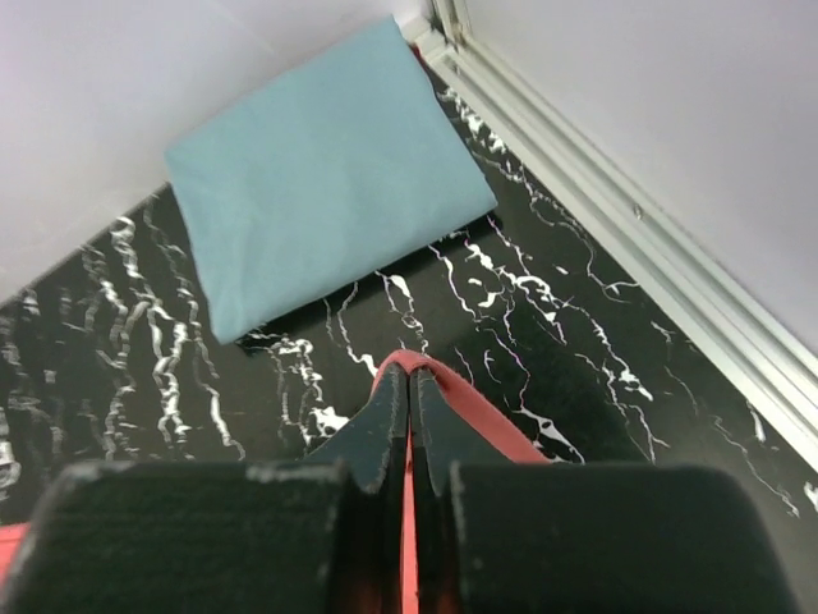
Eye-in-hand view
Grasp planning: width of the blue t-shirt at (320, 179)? approximately 26.0 centimeters
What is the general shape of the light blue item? The light blue item is roughly rectangular.
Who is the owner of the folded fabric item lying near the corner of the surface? The photo does not show who owns that item, so its owner cannot be determined.
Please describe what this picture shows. The picture shows a dark gripper holding a pinched piece of coral-pink fabric above a black surface with white marble-like veins, with a flat light blue item lying near the corner where pale walls meet.
